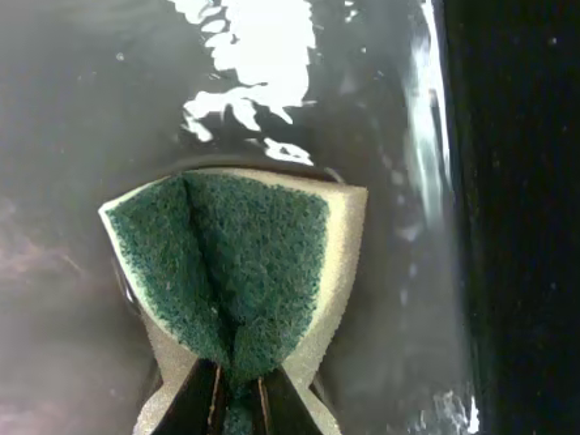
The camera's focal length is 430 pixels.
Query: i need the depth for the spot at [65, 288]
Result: ~10.3cm
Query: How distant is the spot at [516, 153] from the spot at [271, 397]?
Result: ~6.6cm
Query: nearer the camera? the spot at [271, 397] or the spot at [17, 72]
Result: the spot at [271, 397]
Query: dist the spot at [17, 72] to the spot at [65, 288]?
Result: ~5.5cm
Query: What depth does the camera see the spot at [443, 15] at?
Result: ~10.1cm
